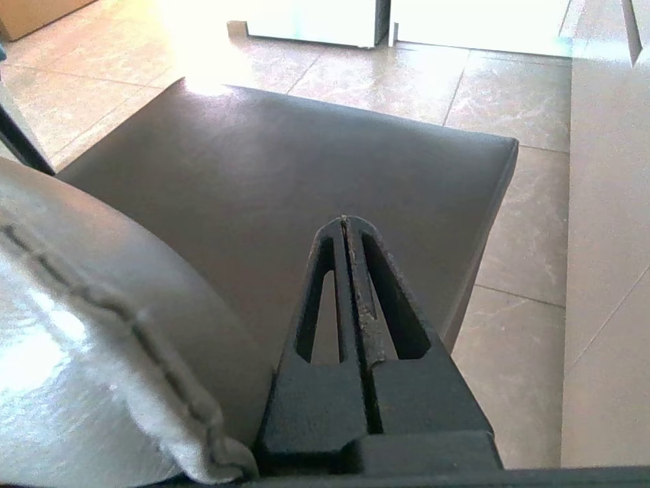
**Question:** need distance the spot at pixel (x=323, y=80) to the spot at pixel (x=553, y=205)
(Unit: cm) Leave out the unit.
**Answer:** 99.6

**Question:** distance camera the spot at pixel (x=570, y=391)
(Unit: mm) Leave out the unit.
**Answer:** 813

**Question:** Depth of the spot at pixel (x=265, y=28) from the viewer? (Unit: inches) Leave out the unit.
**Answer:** 82.9

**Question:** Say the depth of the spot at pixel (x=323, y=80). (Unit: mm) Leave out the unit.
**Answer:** 1734

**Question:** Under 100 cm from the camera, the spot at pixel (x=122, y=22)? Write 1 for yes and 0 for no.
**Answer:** 0

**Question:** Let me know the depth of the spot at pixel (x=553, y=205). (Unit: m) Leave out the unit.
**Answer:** 1.172

